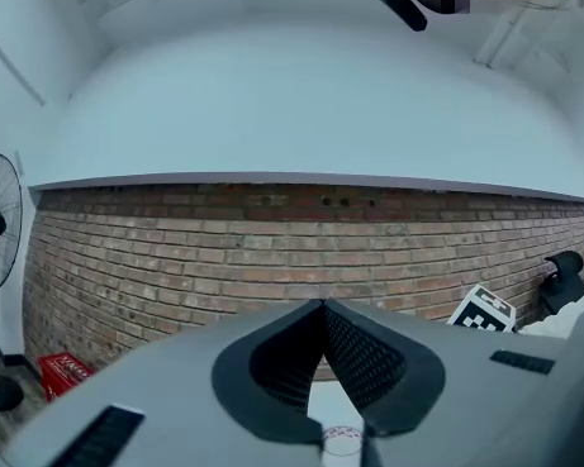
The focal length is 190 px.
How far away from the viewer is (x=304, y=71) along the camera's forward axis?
0.823m

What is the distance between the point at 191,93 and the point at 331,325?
125.5cm

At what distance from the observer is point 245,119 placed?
2.513 feet

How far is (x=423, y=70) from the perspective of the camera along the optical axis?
794 millimetres

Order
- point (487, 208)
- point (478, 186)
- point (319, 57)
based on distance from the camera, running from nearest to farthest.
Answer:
point (478, 186), point (487, 208), point (319, 57)

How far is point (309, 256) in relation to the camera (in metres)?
0.752

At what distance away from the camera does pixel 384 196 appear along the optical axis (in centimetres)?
77.9

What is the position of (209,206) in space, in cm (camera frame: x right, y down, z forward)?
(-37.4, -11.2, 84.8)

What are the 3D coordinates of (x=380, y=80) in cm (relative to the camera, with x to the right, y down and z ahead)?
(46.8, -85.5, 77.7)

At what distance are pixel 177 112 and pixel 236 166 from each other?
0.540 metres

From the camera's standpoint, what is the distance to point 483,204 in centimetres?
71.8

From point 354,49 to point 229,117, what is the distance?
0.956 meters

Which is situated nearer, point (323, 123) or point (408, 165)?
point (408, 165)

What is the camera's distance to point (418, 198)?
762mm

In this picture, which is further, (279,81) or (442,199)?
(279,81)

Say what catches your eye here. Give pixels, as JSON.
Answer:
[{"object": "roll", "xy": [342, 439]}]

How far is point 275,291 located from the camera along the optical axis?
735 mm

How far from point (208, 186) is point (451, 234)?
1.177 meters
